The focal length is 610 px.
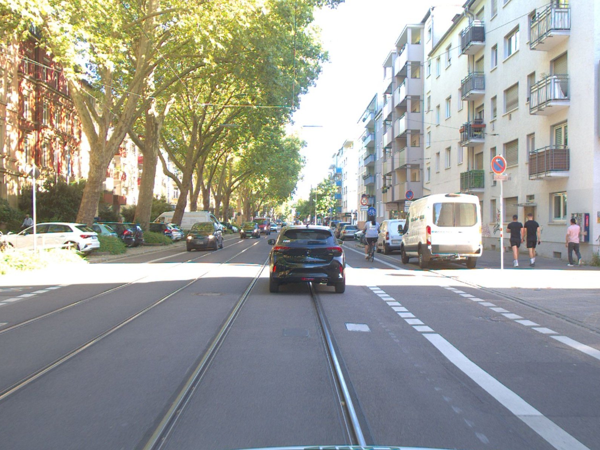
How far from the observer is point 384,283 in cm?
1583

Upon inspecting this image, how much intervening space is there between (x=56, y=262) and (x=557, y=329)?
17.4m

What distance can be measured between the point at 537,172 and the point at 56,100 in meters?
43.4

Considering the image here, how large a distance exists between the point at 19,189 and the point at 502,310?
1751 inches

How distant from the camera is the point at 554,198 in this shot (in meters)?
25.8

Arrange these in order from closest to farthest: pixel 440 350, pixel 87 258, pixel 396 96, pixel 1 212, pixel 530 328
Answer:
1. pixel 440 350
2. pixel 530 328
3. pixel 87 258
4. pixel 1 212
5. pixel 396 96

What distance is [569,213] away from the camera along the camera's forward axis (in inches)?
944

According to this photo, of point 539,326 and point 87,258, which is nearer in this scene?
point 539,326

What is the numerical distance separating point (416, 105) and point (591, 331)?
154 feet

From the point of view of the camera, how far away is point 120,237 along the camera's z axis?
30.7 metres

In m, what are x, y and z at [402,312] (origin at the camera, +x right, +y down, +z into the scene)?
(1.84, 1.50, 10.85)

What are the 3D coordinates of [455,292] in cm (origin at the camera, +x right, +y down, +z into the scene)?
(355, 146, 1374)

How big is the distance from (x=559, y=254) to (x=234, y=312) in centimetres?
1899

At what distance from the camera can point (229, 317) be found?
9.96 metres

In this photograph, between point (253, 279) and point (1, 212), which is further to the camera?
point (1, 212)

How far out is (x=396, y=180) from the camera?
2219 inches

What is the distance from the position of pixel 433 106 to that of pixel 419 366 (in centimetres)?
4225

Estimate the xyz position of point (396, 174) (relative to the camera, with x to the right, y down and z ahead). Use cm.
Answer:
(900, -451, 5635)

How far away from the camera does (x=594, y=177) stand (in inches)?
867

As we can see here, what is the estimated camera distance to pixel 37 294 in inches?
524

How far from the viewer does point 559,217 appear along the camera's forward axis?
997 inches

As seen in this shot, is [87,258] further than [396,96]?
No

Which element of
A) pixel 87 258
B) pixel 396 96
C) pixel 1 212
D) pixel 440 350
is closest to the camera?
pixel 440 350
